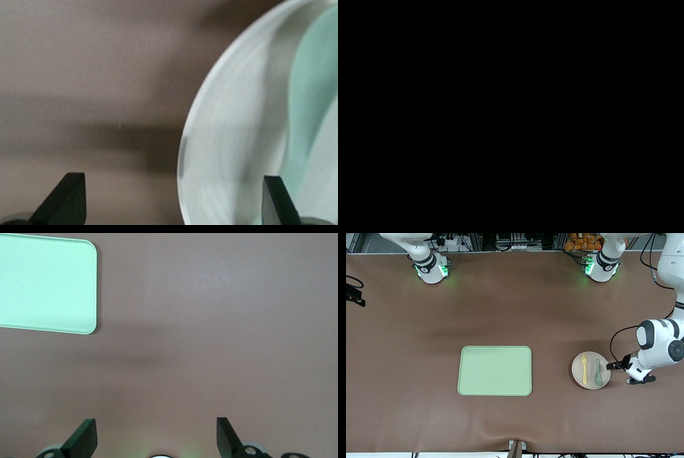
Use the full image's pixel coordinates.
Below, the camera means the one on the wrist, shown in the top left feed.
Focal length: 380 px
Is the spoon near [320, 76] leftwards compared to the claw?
No

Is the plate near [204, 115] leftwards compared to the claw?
No

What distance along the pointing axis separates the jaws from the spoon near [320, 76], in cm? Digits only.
3.2

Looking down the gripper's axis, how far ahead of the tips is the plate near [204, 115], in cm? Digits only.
3.5

